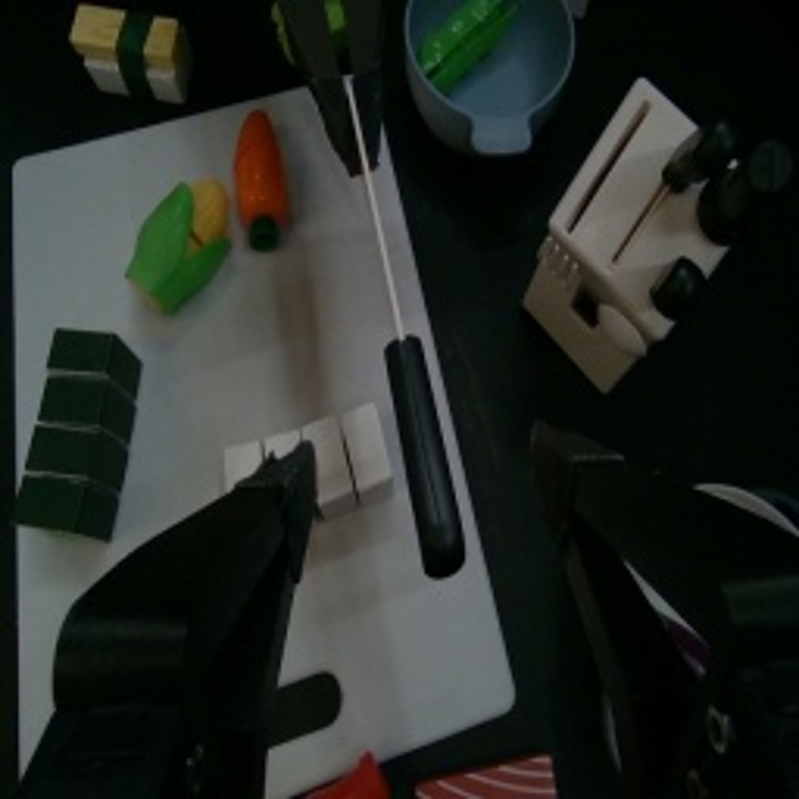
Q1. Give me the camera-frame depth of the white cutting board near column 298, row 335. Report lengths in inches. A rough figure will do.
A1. About 13 inches.

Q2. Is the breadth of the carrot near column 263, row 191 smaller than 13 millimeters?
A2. no

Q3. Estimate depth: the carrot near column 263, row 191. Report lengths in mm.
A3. Somewhere near 332 millimeters.

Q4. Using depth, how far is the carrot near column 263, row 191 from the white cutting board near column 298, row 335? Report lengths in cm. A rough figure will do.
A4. Looks like 8 centimeters.

